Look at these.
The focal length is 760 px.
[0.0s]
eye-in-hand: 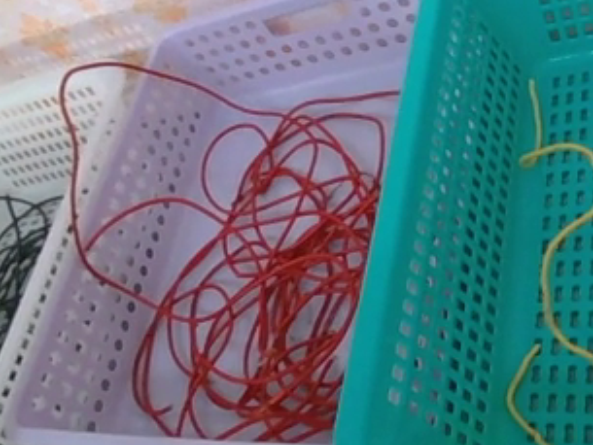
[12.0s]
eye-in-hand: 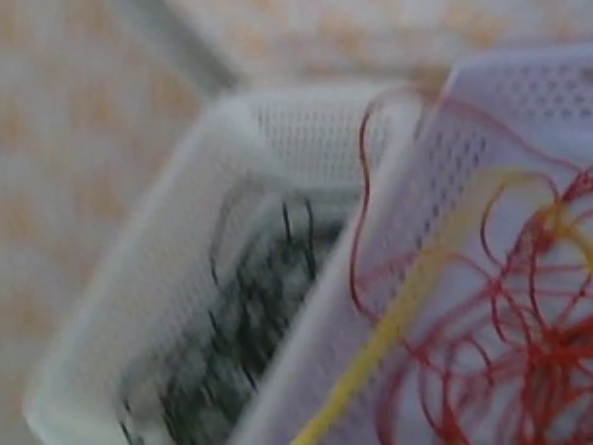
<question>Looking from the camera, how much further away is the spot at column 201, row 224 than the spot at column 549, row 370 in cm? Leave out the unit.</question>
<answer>24.4</answer>
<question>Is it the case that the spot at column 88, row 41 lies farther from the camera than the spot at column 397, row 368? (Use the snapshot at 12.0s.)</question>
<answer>Yep</answer>
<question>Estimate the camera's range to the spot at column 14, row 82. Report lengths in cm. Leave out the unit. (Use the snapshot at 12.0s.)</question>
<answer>72.7</answer>
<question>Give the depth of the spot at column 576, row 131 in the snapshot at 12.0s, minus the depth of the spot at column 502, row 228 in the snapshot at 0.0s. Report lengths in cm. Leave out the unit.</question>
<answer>13.8</answer>
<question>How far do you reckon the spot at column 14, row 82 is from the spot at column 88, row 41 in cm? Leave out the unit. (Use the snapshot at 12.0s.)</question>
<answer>8.8</answer>
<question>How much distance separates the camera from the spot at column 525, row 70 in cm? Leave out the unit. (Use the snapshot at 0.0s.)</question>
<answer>48.3</answer>
